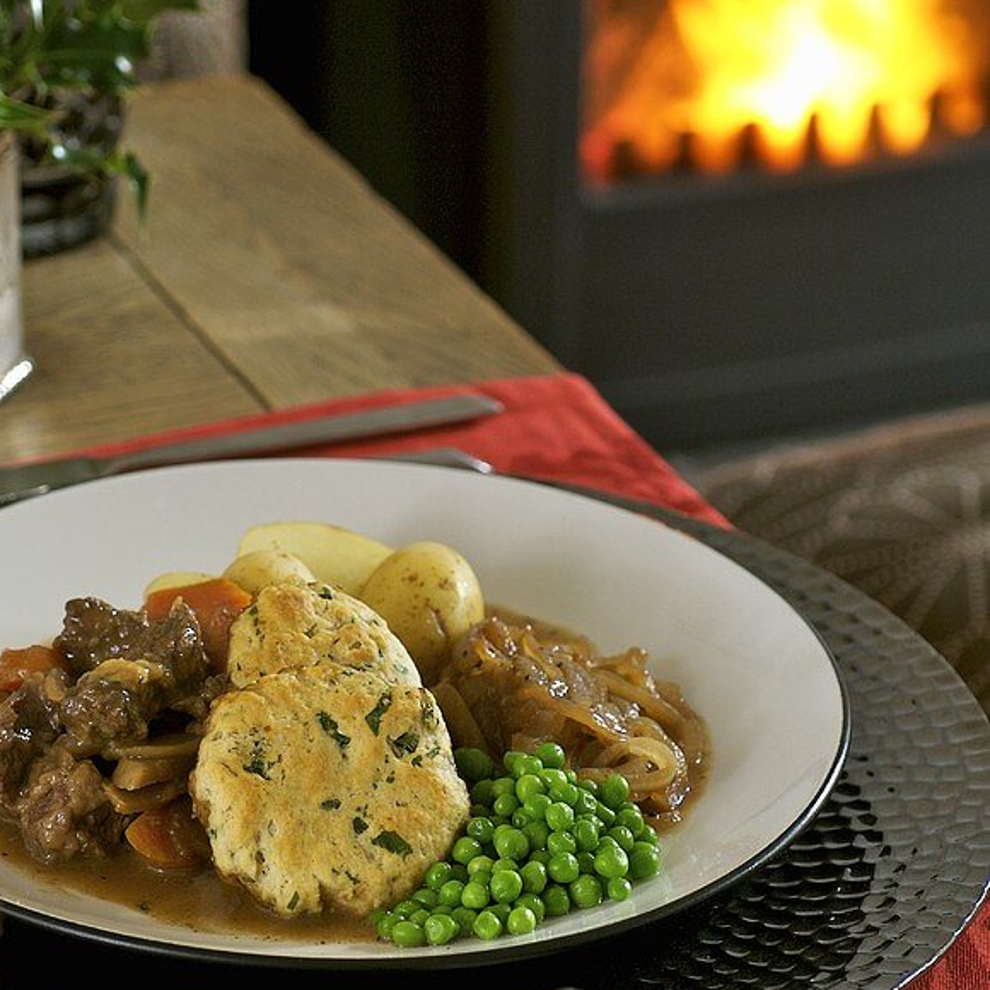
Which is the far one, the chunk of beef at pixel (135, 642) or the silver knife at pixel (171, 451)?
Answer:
The silver knife
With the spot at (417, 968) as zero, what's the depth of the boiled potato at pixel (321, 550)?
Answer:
Approximately 15.3 centimeters
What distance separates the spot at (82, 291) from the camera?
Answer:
Approximately 123.1 centimeters
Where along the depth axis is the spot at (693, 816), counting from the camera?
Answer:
Approximately 86.9 centimeters
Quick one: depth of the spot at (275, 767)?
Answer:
Approximately 82.6 centimeters
